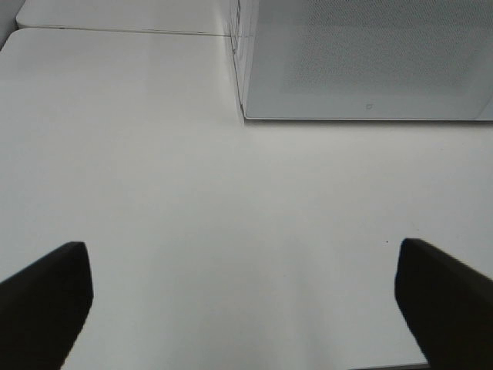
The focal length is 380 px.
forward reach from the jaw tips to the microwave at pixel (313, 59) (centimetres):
36.8
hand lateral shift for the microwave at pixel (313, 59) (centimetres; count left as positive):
-8.7
